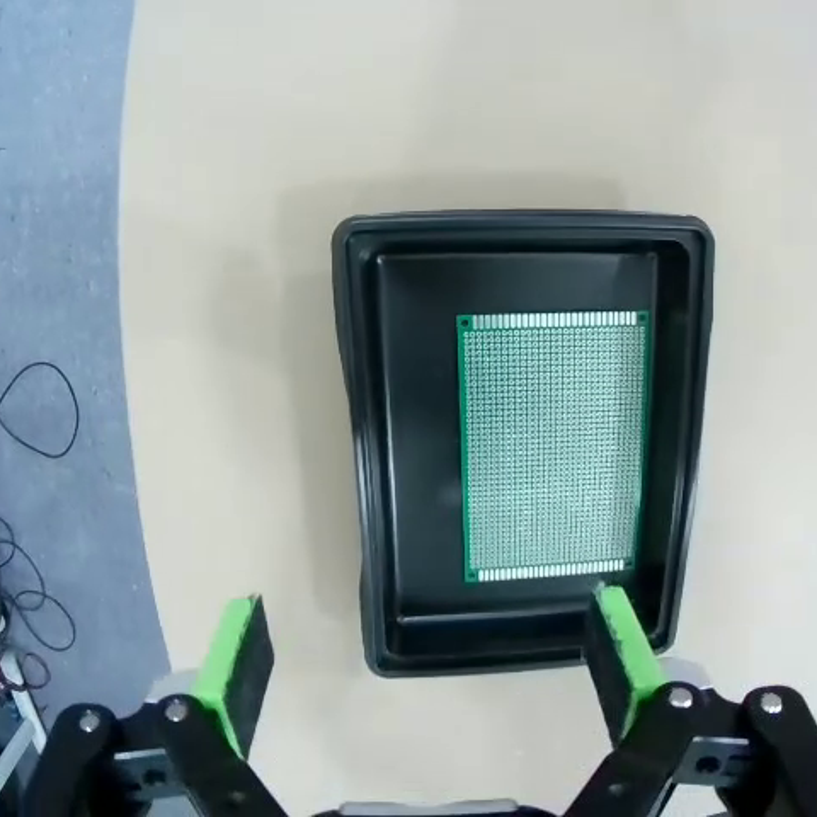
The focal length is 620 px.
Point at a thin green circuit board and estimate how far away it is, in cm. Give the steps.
Position in the image: (554, 387)
Endpoints: (462, 448), (644, 443)
Span in pixels = sqrt((644 - 462)**2 + (448 - 443)**2) = 182 px
Actual span ~ 7.9 cm
Depth = focal length * actual span / span in pixels = 620 * 7.9 / 182 = 26.9 cm
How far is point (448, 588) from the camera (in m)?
0.27
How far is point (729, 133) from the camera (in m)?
0.22
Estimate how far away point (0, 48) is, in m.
0.90
